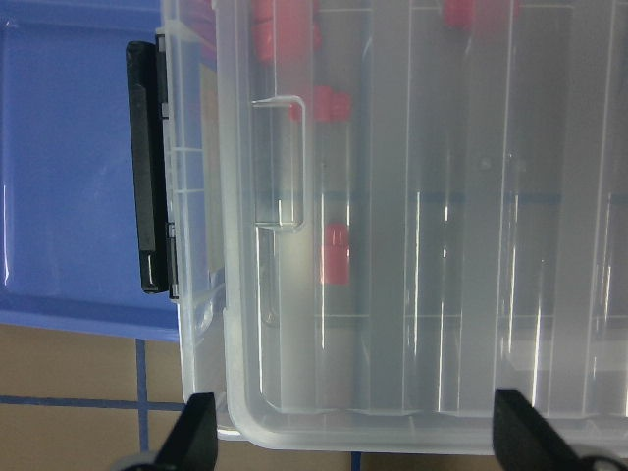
Report the depth value at the spot at (87, 173).
(A) 8.5 inches
(B) 18.5 inches
B
Quick check: how far is the spot at (193, 300) from the spot at (127, 159)?
(A) 8.8 inches
(B) 13.1 inches
A
The spot at (193, 300) and the spot at (76, 418): which of them is farther from the lens?
(A) the spot at (193, 300)
(B) the spot at (76, 418)
B
